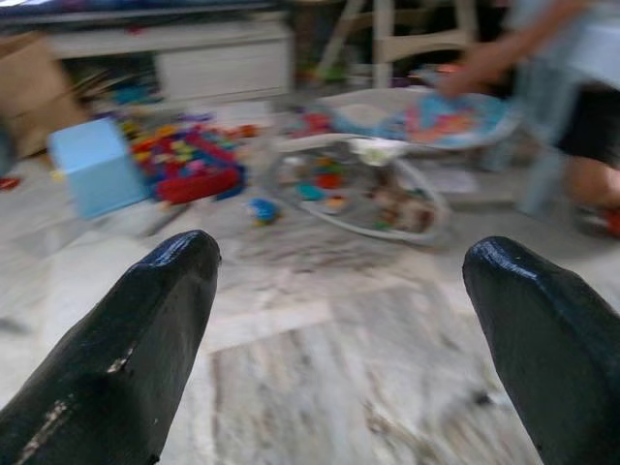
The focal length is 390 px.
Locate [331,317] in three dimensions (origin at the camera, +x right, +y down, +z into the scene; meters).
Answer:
(0.054, 0.217, 0.948)

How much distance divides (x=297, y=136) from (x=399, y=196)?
0.355 metres

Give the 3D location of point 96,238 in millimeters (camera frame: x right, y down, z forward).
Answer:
(-614, 33, 1127)

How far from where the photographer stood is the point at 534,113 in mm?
1129

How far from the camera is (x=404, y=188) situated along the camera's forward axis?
1208mm

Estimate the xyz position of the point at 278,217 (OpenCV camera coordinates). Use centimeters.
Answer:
(-9.4, -3.0, 119.6)

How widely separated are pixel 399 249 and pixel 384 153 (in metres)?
0.302

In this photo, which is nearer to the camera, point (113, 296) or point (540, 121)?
point (113, 296)

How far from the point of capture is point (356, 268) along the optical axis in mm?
1055

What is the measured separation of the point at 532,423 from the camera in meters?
0.079

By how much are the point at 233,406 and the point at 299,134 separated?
76.0 cm

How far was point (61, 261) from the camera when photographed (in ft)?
3.494

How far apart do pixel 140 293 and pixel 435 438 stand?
84.7 centimetres

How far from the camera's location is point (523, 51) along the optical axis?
86.7 cm

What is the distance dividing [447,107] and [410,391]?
78.7 cm

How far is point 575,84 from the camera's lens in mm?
957

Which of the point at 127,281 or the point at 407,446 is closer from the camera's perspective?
the point at 127,281

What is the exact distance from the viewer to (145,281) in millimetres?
71

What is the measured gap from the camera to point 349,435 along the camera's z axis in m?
0.765

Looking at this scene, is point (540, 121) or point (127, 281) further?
point (540, 121)

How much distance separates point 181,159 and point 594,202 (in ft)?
4.053

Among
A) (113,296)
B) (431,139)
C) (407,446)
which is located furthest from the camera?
(431,139)

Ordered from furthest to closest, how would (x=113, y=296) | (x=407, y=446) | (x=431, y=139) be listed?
1. (x=431, y=139)
2. (x=407, y=446)
3. (x=113, y=296)
